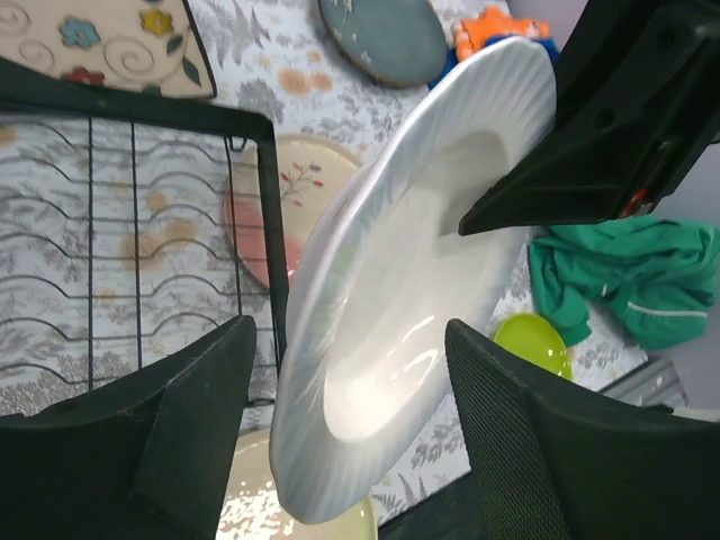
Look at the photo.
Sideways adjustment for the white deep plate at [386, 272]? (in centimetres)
right by 1.9 centimetres
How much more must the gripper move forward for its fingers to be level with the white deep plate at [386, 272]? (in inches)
2.6 inches
